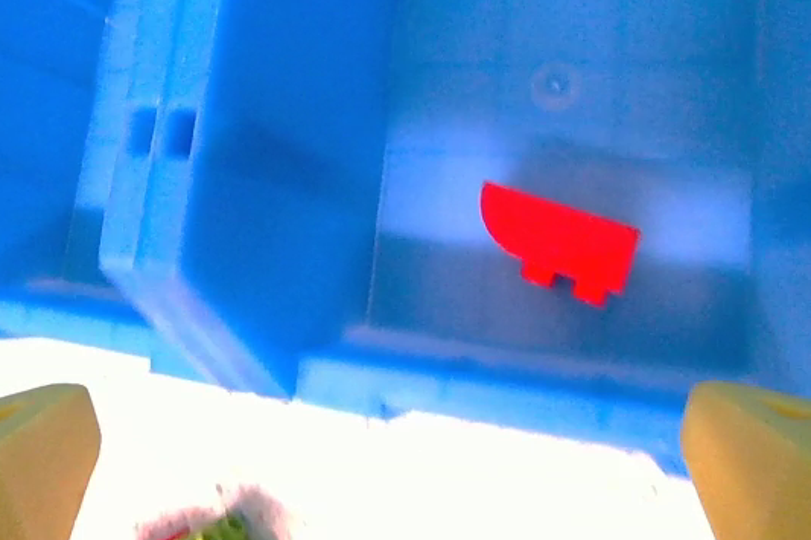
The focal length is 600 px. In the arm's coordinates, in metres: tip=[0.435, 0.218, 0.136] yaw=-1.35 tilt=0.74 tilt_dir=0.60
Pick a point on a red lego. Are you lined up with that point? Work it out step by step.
Red lego: at (569, 242)
Spot straight below the gripper: (472, 375)
Offset right in the image: about 0.027 m
Offset up in the image: about 0.036 m
Image right, in the arm's axes = (cos(yaw), sin(yaw)) = (cos(-1.35), sin(-1.35)) = (0.219, -0.976)
Image up, in the arm's axes = (-sin(yaw), cos(yaw)) = (0.976, 0.219)
Move = offset right * image right + offset up * image up = 0.027 * (0.219, -0.976) + 0.036 * (0.976, 0.219) = (0.041, -0.018) m
Target = tip + move = (0.435, 0.218) + (0.041, -0.018) = (0.476, 0.200) m
Length of the move = sqrt(0.041^2 + (-0.018)^2) = 0.045 m
Lined up (within 0.02 m)? 0.045 >= 0.02, so no
